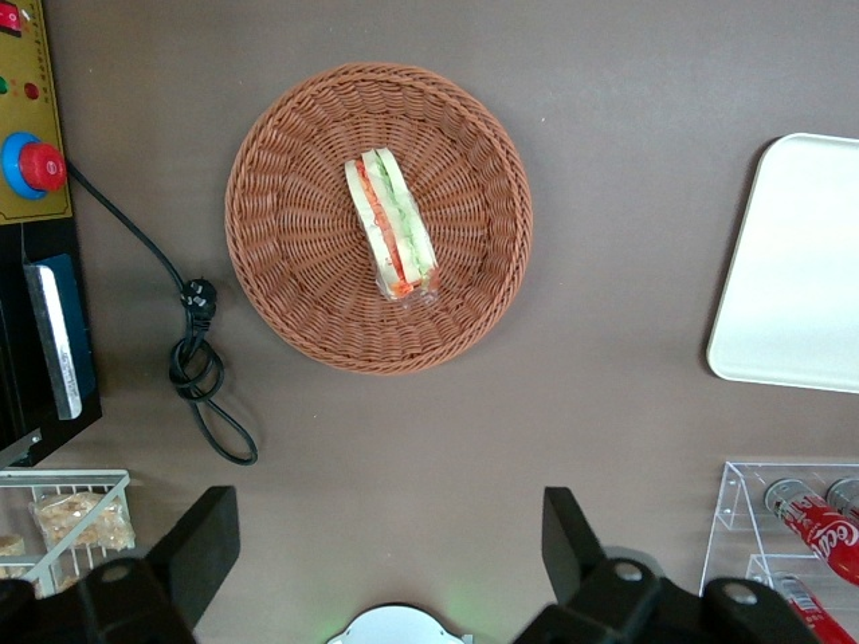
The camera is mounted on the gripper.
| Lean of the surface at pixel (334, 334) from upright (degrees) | 36 |
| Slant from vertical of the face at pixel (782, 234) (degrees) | 89 |
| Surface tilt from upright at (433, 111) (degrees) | 27 |
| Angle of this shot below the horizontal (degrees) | 74 |
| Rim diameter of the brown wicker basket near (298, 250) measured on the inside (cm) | 27 |
